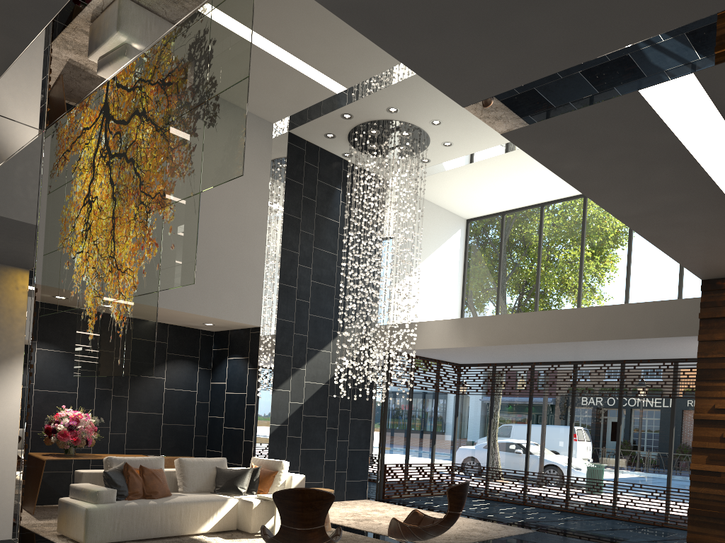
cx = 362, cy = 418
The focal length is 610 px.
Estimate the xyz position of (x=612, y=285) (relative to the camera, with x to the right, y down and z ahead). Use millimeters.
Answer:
(4483, -2380, 10935)

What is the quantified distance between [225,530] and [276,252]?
455 centimetres

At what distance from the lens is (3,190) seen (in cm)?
295

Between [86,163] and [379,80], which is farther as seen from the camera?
[379,80]

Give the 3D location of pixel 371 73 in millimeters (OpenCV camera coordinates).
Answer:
(114, -4450, 7885)

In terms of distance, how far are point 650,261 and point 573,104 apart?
907 cm

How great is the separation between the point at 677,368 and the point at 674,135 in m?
8.26

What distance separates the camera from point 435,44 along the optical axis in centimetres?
218

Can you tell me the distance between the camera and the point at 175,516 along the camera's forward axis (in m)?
6.77

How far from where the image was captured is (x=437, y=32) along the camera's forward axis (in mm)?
2110

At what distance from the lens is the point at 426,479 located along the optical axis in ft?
40.5

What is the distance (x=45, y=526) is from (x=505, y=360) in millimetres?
8444

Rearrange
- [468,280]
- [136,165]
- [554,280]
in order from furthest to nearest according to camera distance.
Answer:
[468,280] > [554,280] > [136,165]

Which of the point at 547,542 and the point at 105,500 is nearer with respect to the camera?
the point at 105,500

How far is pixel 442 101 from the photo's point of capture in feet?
27.7

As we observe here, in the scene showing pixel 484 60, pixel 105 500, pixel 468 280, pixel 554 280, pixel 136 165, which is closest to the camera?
pixel 484 60

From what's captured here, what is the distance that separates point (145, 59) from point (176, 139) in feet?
2.96

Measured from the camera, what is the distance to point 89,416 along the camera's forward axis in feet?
26.7

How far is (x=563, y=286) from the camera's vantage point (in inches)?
456

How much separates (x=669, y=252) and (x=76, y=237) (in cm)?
468

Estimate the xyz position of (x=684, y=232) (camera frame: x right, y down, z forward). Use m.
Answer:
(2.10, -1.21, 3.97)

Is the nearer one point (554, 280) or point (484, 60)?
point (484, 60)

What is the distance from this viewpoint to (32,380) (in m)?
8.28
